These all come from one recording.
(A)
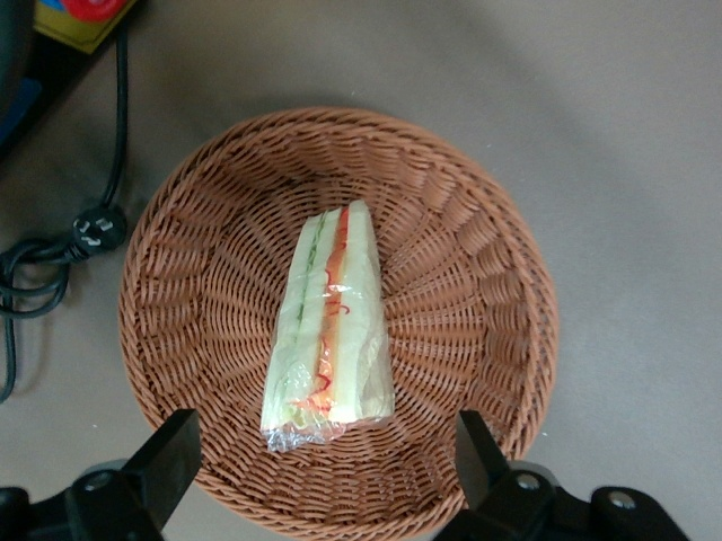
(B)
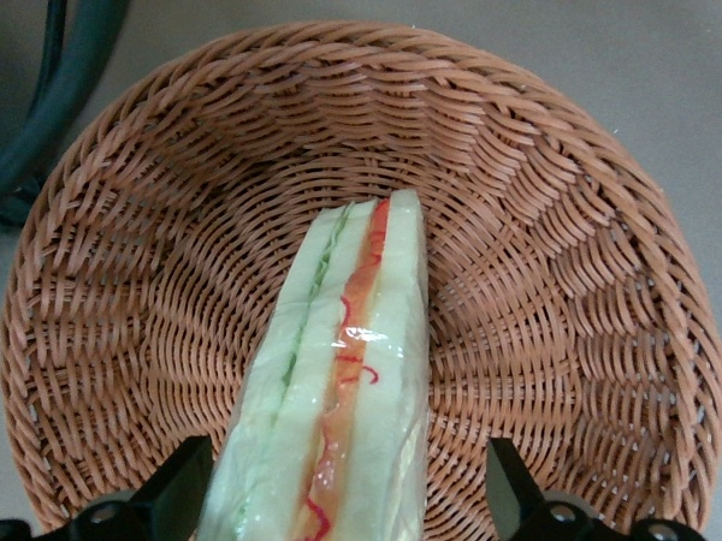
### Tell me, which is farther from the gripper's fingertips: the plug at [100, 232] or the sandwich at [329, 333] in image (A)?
plug

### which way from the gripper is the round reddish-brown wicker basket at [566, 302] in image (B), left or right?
right

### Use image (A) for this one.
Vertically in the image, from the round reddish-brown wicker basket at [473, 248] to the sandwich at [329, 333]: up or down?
down

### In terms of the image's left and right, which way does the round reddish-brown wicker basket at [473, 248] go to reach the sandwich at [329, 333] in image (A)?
left

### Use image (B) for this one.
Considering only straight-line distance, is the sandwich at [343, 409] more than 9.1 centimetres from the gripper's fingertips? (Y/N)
N.

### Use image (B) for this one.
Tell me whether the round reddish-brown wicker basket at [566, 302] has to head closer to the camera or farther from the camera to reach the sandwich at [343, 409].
closer

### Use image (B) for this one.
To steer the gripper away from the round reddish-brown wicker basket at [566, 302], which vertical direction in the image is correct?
down

